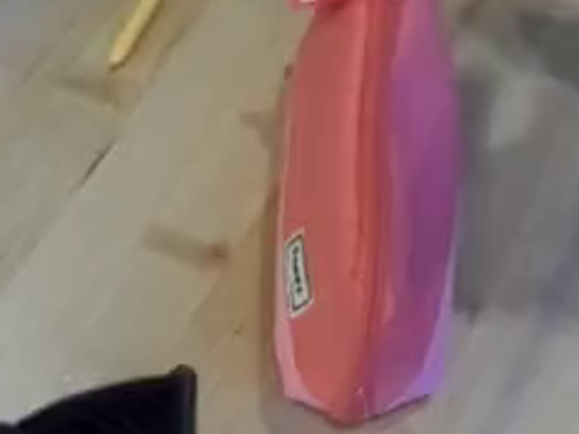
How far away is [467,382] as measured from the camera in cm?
44.2

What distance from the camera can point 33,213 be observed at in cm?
46.9

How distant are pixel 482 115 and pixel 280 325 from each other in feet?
0.574

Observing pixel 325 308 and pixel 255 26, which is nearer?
pixel 325 308

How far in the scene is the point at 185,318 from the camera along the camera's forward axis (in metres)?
0.448

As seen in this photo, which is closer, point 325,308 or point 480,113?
point 325,308

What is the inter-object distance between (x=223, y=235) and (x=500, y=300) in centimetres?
14.2

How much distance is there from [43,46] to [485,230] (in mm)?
263

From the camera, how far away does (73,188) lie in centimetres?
47.7

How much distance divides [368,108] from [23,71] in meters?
0.214

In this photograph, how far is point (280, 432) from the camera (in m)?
0.425

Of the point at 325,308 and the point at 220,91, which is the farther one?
the point at 220,91

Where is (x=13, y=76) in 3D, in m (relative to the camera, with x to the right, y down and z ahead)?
(-0.154, -0.079, 0.506)

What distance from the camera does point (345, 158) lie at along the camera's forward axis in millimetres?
391

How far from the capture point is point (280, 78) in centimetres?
51.4

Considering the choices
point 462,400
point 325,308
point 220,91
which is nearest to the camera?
point 325,308

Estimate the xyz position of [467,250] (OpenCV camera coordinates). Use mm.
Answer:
(90, 18, 475)

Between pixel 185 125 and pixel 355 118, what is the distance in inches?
5.10

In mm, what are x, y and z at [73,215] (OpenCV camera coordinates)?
(-113, -1, 470)

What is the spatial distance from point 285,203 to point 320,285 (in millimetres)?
51

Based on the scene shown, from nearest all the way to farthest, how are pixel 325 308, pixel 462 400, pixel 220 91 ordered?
pixel 325 308 < pixel 462 400 < pixel 220 91

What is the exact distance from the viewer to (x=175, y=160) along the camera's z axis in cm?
48.8

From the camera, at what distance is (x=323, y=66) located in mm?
432
